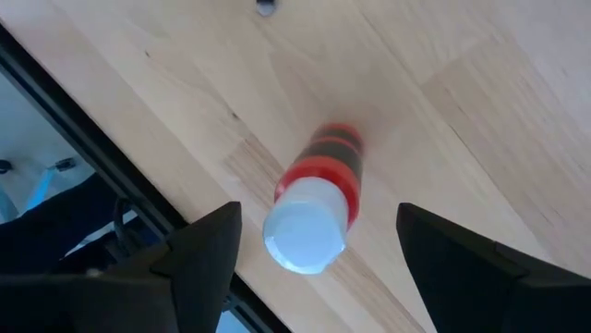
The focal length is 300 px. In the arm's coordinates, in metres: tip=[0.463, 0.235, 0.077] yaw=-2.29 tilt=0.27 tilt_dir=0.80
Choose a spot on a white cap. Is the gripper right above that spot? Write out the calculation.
White cap: pixel (305, 228)
Where the gripper would land: (323, 215)
Offset right in the image: about -0.003 m
Offset up in the image: about 0.004 m
Image right, in the arm's axes = (cos(yaw), sin(yaw)) = (cos(-2.29), sin(-2.29)) = (-0.659, -0.752)
Image up, in the arm's axes = (-sin(yaw), cos(yaw)) = (0.752, -0.659)
Move = offset right * image right + offset up * image up = -0.003 * (-0.659, -0.752) + 0.004 * (0.752, -0.659) = (0.005, 0.000) m
Goal = tip + move = (0.463, 0.235) + (0.005, 0.000) = (0.468, 0.235) m
Length of the move = sqrt(0.005^2 + 0.000^2) = 0.005 m
Lined up (within 0.02 m)? 0.005 < 0.02, so yes
